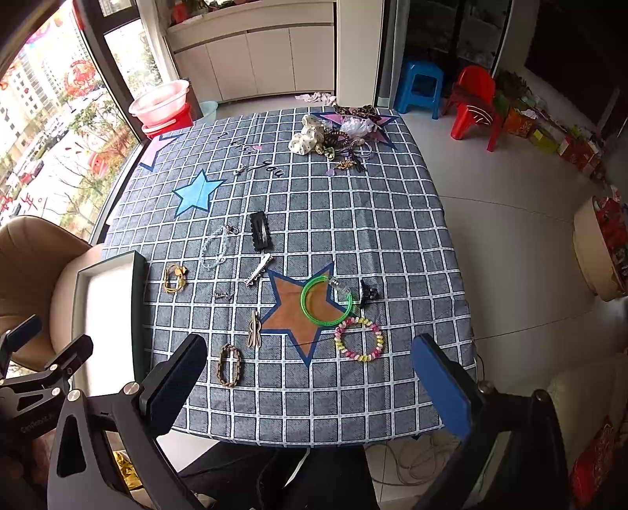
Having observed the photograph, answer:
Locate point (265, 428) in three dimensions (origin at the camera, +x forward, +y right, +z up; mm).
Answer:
(291, -62, -232)

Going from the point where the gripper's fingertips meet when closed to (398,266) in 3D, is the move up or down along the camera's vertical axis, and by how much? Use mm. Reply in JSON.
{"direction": "up", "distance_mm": 39}

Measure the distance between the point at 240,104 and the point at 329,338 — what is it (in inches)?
74.75

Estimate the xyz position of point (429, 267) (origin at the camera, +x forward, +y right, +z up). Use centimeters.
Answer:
(37.6, 20.9, 0.1)

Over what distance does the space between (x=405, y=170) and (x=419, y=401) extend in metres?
0.450

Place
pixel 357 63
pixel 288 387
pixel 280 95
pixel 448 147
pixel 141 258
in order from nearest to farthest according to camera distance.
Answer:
pixel 288 387
pixel 141 258
pixel 357 63
pixel 448 147
pixel 280 95

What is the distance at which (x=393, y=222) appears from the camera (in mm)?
414

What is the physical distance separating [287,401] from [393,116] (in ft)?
2.351

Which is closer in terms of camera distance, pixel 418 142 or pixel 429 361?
pixel 429 361

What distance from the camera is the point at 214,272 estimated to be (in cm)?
39.0

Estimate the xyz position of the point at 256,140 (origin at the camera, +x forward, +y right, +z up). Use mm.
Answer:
(523, -125, 312)

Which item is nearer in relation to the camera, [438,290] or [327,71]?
[438,290]

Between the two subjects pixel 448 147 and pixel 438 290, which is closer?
pixel 438 290

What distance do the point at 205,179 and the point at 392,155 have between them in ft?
1.407

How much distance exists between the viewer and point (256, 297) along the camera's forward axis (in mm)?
370

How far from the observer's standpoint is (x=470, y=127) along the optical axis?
54.63 inches

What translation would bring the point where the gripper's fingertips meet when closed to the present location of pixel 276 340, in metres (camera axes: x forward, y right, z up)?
(0.214, -0.046, -0.070)

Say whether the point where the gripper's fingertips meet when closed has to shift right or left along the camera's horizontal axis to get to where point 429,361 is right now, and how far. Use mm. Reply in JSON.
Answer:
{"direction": "right", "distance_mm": 50}

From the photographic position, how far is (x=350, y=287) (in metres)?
0.368

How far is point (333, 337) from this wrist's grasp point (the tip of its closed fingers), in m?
0.223

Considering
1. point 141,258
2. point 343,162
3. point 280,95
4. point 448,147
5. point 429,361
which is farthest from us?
point 280,95

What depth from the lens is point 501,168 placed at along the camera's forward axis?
3.959ft

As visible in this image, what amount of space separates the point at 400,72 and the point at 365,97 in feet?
1.093

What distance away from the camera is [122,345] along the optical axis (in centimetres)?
33.8

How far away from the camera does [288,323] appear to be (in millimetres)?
352

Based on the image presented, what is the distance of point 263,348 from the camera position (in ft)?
1.112

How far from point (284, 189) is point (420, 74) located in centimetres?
157.4
